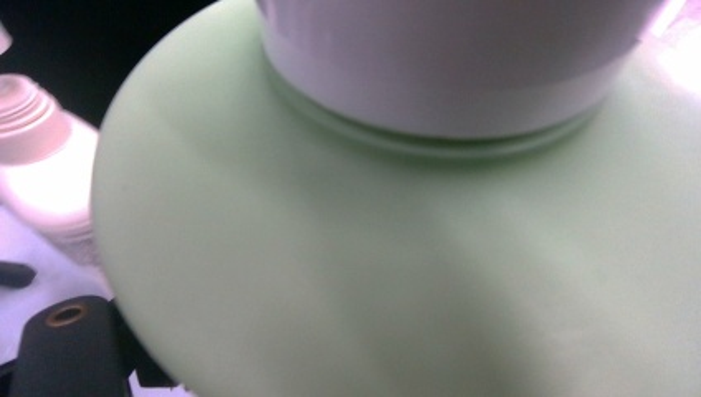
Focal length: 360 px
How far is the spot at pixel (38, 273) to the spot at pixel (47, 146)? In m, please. 0.233 meters
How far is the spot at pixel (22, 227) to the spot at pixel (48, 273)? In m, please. 0.070 meters
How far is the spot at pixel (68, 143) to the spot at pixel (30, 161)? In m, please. 0.017 meters
